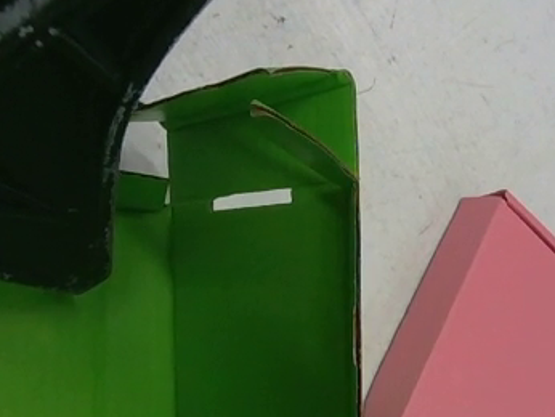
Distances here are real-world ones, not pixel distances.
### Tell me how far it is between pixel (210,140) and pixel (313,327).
0.064 m

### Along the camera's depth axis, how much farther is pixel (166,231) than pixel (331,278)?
0.043 m

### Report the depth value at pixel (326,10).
0.259 m

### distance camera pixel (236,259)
0.181 m

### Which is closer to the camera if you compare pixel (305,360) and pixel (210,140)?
Pixel (305,360)

